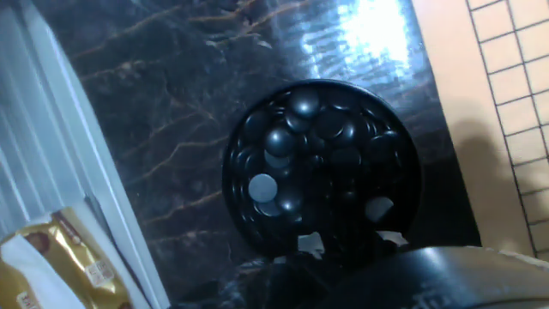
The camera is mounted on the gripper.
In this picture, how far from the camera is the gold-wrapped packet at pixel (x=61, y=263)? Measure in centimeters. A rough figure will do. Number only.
29
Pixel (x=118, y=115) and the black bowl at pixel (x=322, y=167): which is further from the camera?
pixel (x=118, y=115)
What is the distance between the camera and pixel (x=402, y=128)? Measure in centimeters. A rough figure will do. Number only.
23
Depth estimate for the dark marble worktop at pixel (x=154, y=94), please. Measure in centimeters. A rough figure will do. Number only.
31
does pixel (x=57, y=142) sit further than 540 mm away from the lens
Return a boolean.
False
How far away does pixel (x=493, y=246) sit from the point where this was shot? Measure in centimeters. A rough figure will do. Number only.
29
